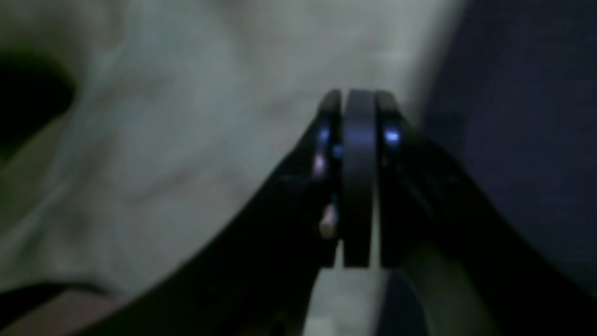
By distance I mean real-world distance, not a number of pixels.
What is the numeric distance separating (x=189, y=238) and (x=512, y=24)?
0.175 m

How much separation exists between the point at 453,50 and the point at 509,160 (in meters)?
0.053

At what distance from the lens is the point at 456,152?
6.70 inches

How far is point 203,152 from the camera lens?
205mm

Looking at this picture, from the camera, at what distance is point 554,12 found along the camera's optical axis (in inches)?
5.48

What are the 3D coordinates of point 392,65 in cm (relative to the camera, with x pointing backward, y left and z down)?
(-16.6, -4.0, -4.3)

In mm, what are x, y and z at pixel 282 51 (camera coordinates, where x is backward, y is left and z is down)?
(-181, 6, -51)

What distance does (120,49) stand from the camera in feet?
0.685

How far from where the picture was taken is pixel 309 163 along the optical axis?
85mm

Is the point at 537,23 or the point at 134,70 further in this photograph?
the point at 134,70

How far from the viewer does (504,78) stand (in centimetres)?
15.3

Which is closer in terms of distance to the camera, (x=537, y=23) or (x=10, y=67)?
(x=537, y=23)

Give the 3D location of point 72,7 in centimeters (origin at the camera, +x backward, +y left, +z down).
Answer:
(-20.9, 10.5, -7.6)

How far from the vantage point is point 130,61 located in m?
0.208

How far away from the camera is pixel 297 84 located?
0.602 feet

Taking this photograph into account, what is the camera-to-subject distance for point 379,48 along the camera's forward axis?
16.6cm

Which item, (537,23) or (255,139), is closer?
(537,23)

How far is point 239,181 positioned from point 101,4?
0.104 meters

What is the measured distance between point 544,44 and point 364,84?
2.90 inches

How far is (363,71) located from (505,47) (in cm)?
5.9

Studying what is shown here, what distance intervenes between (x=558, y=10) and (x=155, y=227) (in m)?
0.207
